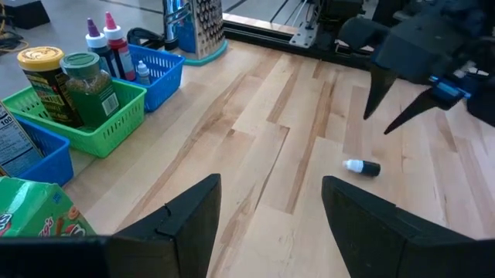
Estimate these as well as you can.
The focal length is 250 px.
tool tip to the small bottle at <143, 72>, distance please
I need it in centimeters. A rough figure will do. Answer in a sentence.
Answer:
Right now, the small bottle at <143, 72> is 41 centimeters from the gripper tips.
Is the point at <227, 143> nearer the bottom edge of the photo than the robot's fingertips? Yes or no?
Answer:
No.
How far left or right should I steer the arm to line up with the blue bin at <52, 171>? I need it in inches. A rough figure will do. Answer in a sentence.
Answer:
The lateral offset of the blue bin at <52, 171> from the gripper fingertips is 9 inches to the left.
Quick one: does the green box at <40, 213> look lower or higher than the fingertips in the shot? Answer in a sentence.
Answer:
In the shot, the green box at <40, 213> appears lower than the fingertips.
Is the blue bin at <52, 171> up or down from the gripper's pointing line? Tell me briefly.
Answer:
Move down.
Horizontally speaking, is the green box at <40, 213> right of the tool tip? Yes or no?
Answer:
no
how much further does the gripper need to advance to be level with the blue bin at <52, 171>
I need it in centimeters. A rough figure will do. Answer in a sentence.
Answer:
Along the tool axis, the blue bin at <52, 171> sits beyond the tool tip by 15 centimeters.
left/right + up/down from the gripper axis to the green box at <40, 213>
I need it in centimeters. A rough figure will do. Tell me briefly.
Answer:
You'd move 14 centimeters to the left and 4 centimeters down.
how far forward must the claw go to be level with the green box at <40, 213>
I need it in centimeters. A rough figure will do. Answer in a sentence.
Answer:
The remaining forward travel before the fingers are even with the green box at <40, 213> is 4 centimeters.
